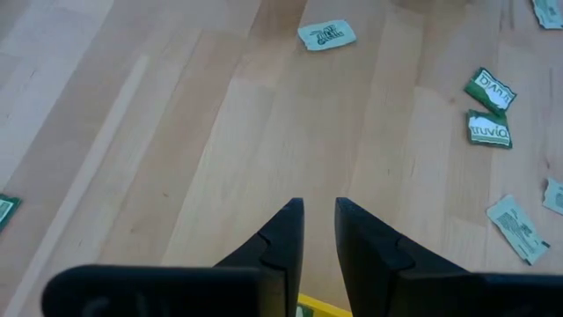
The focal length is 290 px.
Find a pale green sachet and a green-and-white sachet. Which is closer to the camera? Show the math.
Pale green sachet: at (507, 215), depth ≈ 28.1 cm
Green-and-white sachet: at (491, 92), depth ≈ 31.5 cm
Depths: 28.1 < 31.5
Closer: pale green sachet
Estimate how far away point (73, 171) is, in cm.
24.2
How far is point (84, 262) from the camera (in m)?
0.22
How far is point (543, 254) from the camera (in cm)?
27.4
